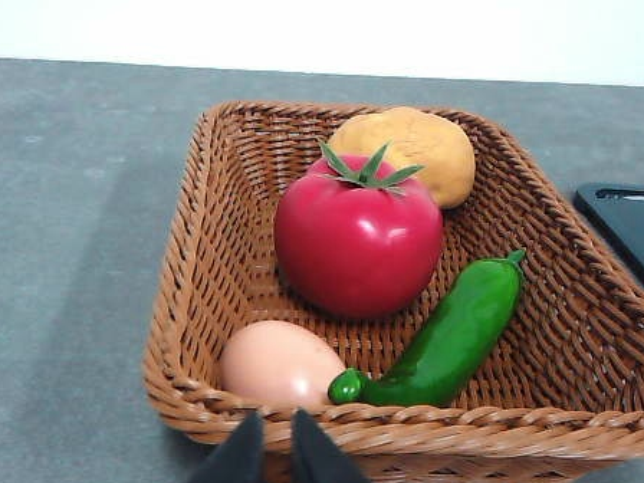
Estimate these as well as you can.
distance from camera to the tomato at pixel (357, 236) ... 29.2 cm.
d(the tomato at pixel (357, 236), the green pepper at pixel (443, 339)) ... 5.8 cm.
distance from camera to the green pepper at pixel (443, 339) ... 28.1 cm.
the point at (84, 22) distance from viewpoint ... 67.8 cm.
